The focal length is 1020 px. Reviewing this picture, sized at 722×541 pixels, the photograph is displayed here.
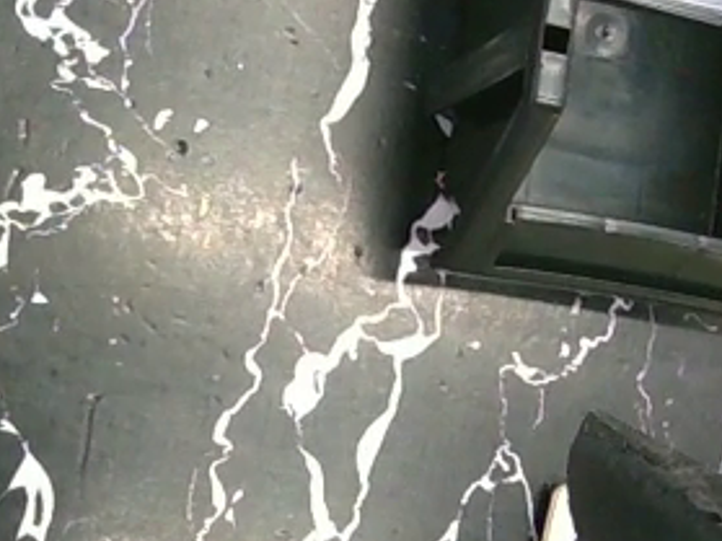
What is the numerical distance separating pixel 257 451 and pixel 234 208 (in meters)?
0.075

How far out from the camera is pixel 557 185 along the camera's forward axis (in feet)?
1.118

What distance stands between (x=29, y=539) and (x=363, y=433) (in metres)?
0.106

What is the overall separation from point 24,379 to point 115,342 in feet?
0.093

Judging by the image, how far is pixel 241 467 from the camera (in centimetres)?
30.7

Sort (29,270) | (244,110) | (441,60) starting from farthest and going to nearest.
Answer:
(441,60), (244,110), (29,270)

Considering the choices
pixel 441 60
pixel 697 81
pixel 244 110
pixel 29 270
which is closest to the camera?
pixel 29 270

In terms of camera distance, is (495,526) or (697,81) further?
(697,81)

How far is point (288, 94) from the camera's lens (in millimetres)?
316

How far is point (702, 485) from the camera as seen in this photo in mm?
113

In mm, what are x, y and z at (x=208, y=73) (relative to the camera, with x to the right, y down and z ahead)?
(-47, -60, 309)

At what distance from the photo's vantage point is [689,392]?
356 millimetres

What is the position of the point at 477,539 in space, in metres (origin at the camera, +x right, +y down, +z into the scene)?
(0.037, 0.087, 0.329)

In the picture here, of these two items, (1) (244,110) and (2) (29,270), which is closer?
(2) (29,270)

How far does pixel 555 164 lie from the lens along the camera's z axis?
34.1cm

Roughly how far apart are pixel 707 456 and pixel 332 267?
148mm

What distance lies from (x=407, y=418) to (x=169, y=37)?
0.139 meters

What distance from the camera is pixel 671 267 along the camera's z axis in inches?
12.21

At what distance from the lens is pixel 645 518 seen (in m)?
0.121

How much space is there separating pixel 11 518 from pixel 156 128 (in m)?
0.123

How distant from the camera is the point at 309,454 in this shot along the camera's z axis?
1.029ft

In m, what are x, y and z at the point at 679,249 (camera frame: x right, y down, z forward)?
(0.092, -0.006, 0.305)

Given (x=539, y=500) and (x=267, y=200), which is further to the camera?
(x=539, y=500)
